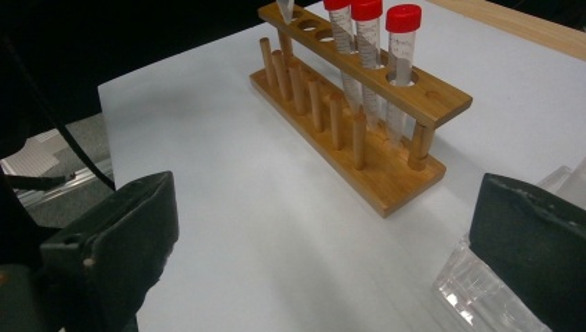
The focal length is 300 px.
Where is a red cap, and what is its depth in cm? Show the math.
Location: (404, 14)
Endpoints: (387, 18), (420, 18)
Apparent size = 420 - 387 = 33 px
Physical size ≈ 2.0 cm
Depth = focal length × physical size / apparent size = 300 × 2.0 / 33 = 18.2 cm
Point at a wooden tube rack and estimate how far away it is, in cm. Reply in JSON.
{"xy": [389, 173], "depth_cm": 25.0}
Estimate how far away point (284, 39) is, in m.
0.345
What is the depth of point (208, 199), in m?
0.276
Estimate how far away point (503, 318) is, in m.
0.182
